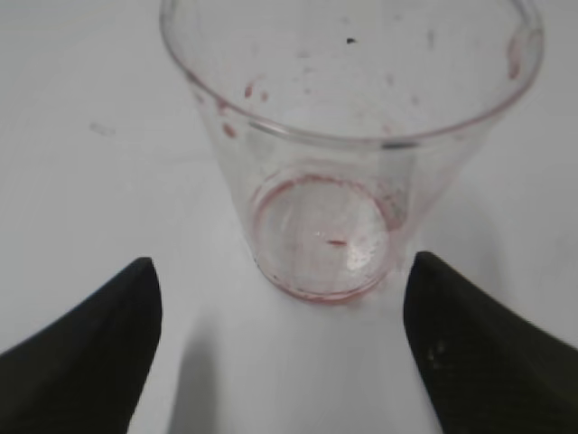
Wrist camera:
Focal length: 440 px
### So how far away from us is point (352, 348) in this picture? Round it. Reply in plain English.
That's 14 centimetres.

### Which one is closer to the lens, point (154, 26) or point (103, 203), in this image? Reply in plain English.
Point (103, 203) sits closer.

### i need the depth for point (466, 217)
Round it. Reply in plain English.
I'd say 17 centimetres.

